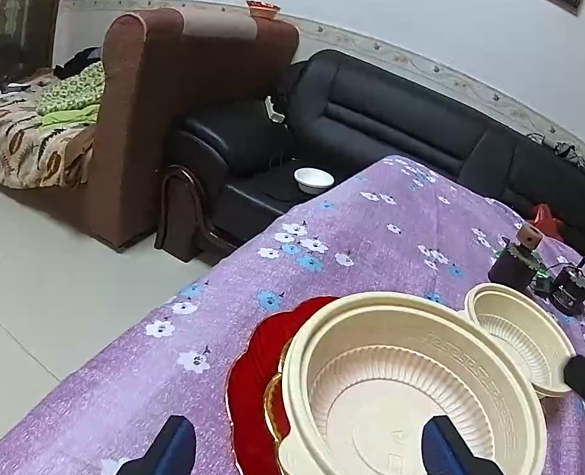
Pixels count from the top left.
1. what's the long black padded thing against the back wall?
a sofa
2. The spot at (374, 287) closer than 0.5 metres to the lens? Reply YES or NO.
YES
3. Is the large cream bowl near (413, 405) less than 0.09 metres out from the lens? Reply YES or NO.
NO
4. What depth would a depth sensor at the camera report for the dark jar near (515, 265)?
0.449 metres
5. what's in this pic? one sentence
Cream bowls and a red dish sit on a table with a purple flowered cloth, with a black sofa behind it in a living room.
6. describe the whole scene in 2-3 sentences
A table covered in a purple cloth with white and blue flowers holds a big cream bowl, a smaller one, a red dish and some dark containers. Behind it are a black sofa with a small white bowl on the seat and a brown piece of furniture beside patterned fabric. Dark gripper tips show along the bottom edge.
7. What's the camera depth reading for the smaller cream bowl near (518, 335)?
0.374 metres
